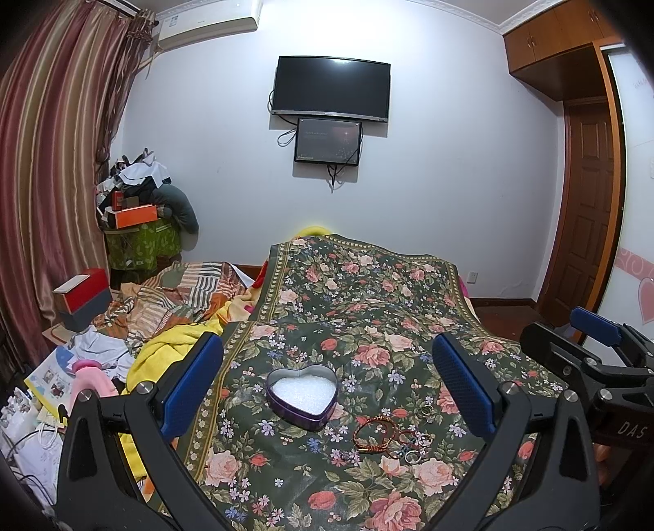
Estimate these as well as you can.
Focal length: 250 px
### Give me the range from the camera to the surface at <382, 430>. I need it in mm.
Approximately 271 millimeters.

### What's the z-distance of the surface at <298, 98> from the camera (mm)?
Estimated at 1306 millimeters.

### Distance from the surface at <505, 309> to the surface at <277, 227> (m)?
Around 2.057 meters.

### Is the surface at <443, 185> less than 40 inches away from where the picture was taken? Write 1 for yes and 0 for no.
0

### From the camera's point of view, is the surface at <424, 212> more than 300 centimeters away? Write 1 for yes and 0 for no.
0

